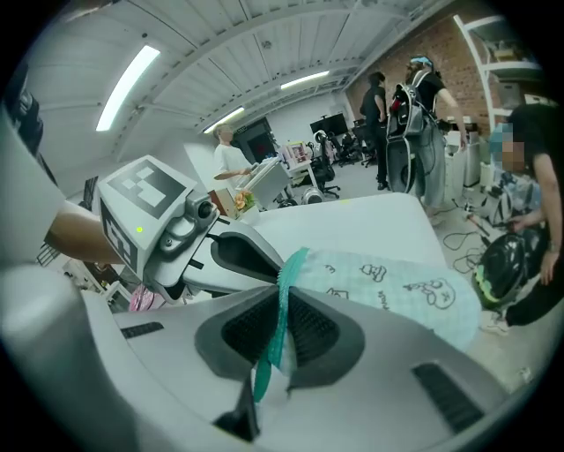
1. How much distance separates the camera from point <324, 162>? Use a full sentence.
From the look of it, point <324, 162> is 2.038 m from the camera.
2. Is point <362, 229> nearer to the point the photo was taken from than point <222, 237>? True or false?
false
3. Please estimate how far point <312, 178> lies from point <352, 133>. Use a full sentence.
In the real scene, point <312, 178> and point <352, 133> are separated by 3.119 m, point to point.
4. What is the depth value of point <352, 133>? Use a full sentence.
The distance from the camera to point <352, 133> comes out to 3.389 m.
5. I'd like to know the distance between point <324, 162> and point <256, 224>. Use a full sentence.
distance from point <324, 162> to point <256, 224> is roughly 1.967 m
6. Okay, point <256, 224> versus point <340, 224>: which one's closer to the camera? Use a full sentence.
From the camera's viewpoint, the closer of point <256, 224> and point <340, 224> is point <340, 224>.
7. Need depth of point <312, 178> from the camera. Use a full sentence.
The z-distance from the camera to point <312, 178> is 1.847 m.
